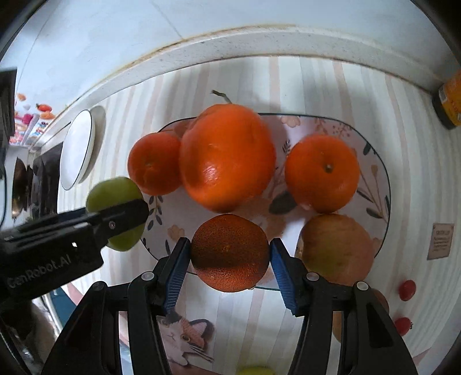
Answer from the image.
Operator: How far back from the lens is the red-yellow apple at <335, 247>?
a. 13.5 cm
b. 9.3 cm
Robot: b
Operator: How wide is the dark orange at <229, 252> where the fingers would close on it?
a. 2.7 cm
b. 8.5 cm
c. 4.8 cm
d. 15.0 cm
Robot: c
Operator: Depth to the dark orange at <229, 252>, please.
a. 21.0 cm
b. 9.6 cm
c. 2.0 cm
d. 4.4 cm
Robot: b
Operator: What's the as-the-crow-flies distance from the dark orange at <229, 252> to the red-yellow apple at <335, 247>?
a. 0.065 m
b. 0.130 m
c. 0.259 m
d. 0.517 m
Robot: a
